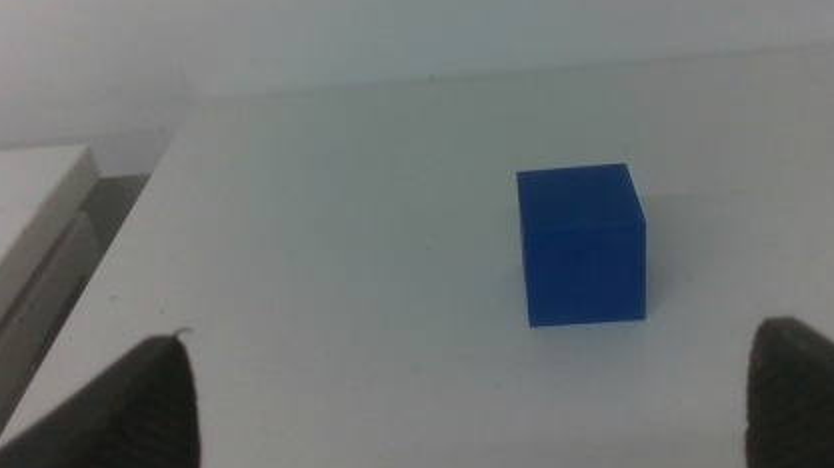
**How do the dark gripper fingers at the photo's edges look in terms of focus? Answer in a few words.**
Blurry and out of focus

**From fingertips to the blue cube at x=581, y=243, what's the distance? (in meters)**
The gap is 0.260 metres.

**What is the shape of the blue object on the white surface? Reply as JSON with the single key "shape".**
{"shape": "cube"}

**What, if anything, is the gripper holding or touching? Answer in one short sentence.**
The gripper isn't holding anything.

